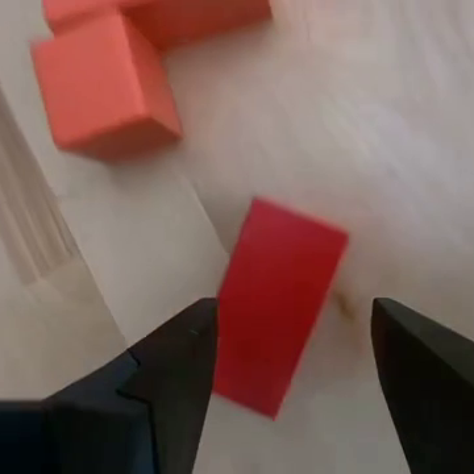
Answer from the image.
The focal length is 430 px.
How long is the red bar block at (274, 306) at its longest point? Use a full sentence. Answer: The physical length of the red bar block at (274, 306) comes to roughly 59 mm.
Give your best guess for how wide the red bar block at (274, 306) is. Use a full sentence. Answer: The width of the red bar block at (274, 306) is 29 mm.
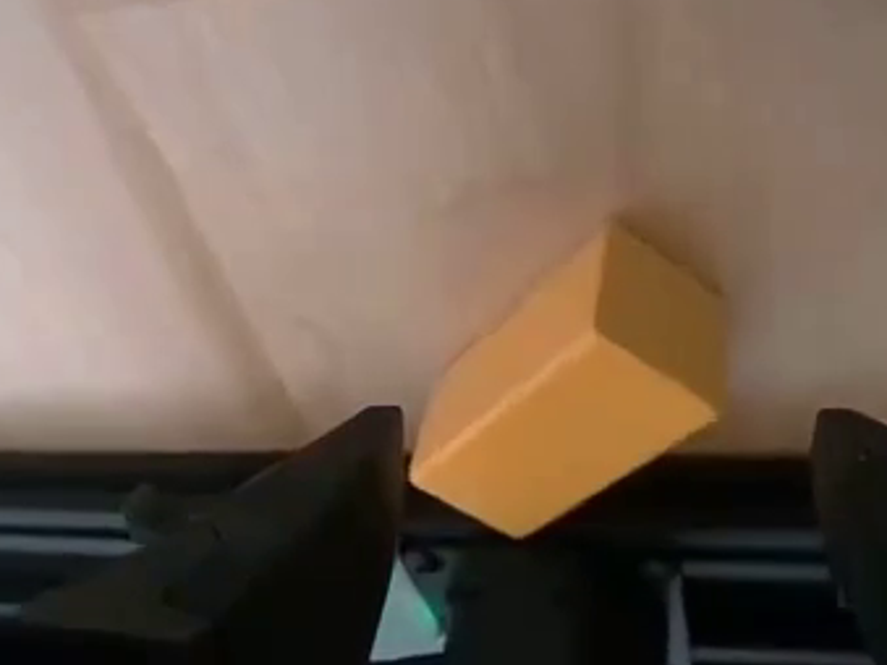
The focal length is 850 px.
How long is the orange block at (569, 383) at its longest point? Use a full sentence. Answer: The physical length of the orange block at (569, 383) comes to roughly 68 mm.
Give your best guess for how wide the orange block at (569, 383) is. Use a full sentence. Answer: The width of the orange block at (569, 383) is 38 mm.
